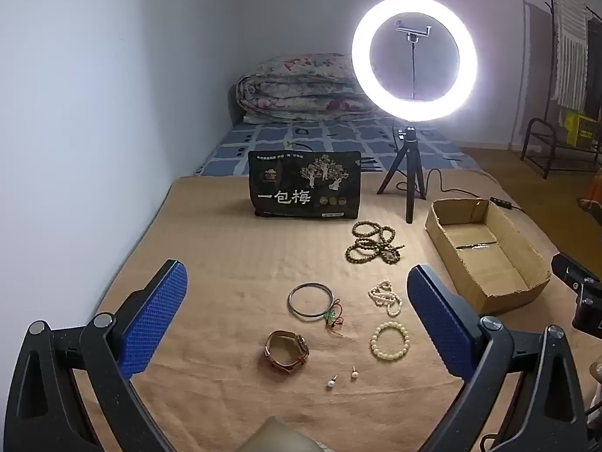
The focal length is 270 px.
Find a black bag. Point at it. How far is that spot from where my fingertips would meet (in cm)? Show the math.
Where the fingertips would meet: pixel (294, 258), depth ≈ 13.1 cm
Black bag: pixel (289, 183), depth ≈ 57.2 cm
Ahead = object depth − fingertip depth = 57.2 − 13.1 = 44.1 cm
Right of the fingertips ≈ -1.0 cm
Down from the fingertips ≈ -4.5 cm
Distance = √(ahead² + right² + down²) = √(44.1² + (-1.0)² + (-4.5)²) = 44.3 cm
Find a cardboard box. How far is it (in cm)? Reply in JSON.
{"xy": [496, 270], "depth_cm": 38.7}
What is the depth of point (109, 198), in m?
0.444
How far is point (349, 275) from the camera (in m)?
0.438
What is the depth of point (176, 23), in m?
0.657
